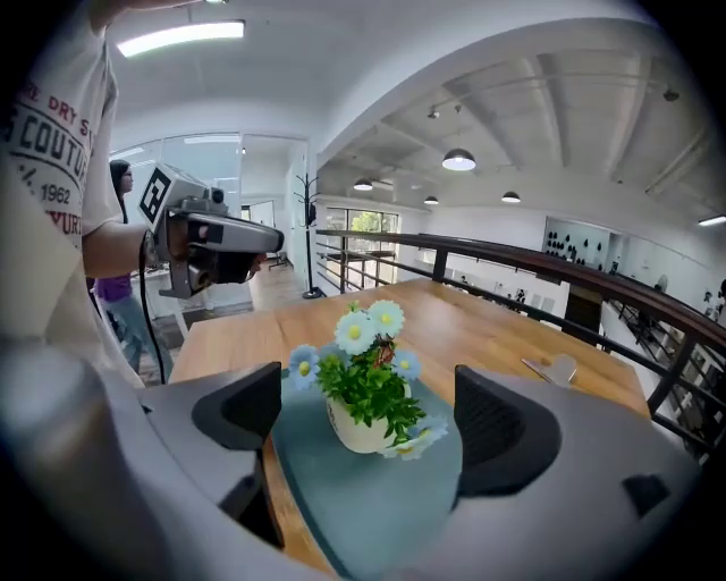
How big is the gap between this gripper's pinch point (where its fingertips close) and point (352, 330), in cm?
3.7

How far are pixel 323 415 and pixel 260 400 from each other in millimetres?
210

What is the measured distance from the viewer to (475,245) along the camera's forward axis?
0.72 m

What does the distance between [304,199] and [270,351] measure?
2.32m

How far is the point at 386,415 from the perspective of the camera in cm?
13.0

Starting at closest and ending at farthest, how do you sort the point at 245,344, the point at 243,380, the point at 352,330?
the point at 243,380
the point at 352,330
the point at 245,344

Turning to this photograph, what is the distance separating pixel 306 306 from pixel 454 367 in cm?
45.6

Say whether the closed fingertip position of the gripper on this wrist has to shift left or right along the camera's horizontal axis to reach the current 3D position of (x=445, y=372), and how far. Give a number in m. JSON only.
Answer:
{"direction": "right", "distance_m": 0.163}

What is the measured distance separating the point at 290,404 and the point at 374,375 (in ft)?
0.60

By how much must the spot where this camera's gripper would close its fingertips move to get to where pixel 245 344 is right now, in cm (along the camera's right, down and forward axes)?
(-27.0, 8.0, 23.6)

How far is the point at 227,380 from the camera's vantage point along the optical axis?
49mm

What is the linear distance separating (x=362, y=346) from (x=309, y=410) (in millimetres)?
180

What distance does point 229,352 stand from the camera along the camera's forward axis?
30.8cm

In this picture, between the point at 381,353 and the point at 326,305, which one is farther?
the point at 326,305

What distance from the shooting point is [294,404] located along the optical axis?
0.22 m

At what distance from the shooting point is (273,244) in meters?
0.15

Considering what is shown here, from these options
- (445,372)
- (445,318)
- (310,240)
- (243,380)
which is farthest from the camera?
(310,240)

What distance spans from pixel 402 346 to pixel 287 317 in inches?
13.14

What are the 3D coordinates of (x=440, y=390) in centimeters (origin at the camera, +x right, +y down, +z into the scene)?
(13.1, 17.8, 25.5)

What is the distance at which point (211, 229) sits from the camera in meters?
0.12

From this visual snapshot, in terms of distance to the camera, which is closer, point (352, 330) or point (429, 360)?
point (352, 330)

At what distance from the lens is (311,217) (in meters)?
2.18

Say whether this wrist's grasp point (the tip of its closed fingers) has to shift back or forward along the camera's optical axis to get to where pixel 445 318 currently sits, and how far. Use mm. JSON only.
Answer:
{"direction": "forward", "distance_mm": 393}

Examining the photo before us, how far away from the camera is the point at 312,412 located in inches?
8.46

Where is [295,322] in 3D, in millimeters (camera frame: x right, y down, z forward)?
(-192, 99, 454)

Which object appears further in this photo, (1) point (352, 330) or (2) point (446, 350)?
(2) point (446, 350)

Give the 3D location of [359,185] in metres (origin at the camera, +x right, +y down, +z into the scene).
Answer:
(-0.150, -2.816, 4.337)
